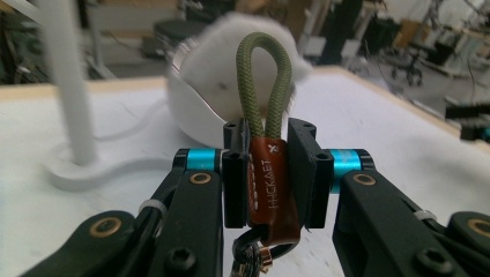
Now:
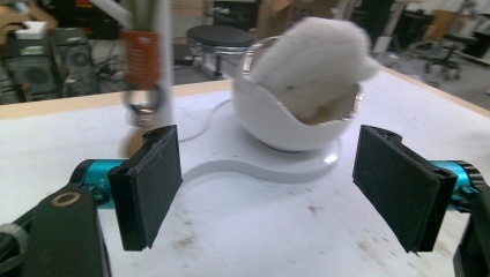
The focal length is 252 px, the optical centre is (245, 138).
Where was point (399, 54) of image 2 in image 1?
[369, 59]
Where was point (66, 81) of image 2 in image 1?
[18, 69]
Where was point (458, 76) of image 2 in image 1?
[420, 82]
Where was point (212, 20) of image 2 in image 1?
[184, 14]
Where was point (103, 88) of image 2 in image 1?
hidden
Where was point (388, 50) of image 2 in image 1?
[359, 55]
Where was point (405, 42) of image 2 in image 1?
[374, 48]
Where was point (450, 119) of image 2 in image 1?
[394, 123]
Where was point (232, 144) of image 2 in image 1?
[166, 143]
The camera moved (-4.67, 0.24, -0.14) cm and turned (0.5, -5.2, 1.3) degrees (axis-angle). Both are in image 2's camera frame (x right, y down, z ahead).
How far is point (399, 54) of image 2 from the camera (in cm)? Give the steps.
Match in image 1: (369, 59)
Lens distortion: small
Corrected for the turn = (369, 59) rotated by (-0.5, 5.2, -1.3) degrees = (396, 54)
Shift in x = 396 − 399 = -3 px, too small to triangulate
Estimated depth ≈ 347.8 cm
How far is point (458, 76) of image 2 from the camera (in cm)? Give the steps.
Match in image 1: (420, 82)
Lens distortion: small
Corrected for the turn = (420, 82) rotated by (-0.5, 5.2, -1.3) degrees = (454, 76)
Shift in x = 454 − 458 = -4 px, too small to triangulate
Estimated depth ≈ 301.2 cm
